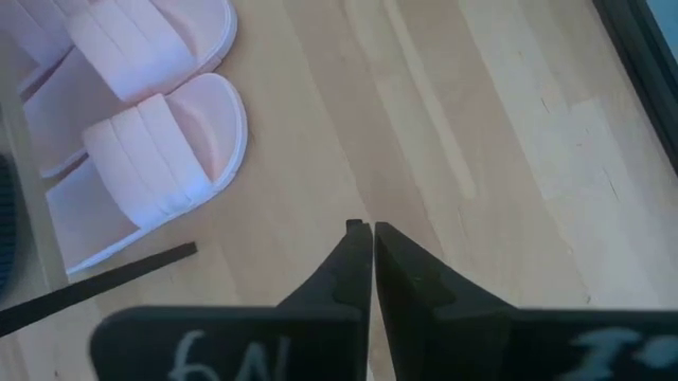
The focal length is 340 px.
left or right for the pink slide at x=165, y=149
Left

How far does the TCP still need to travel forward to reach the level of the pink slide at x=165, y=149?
0.182 metres

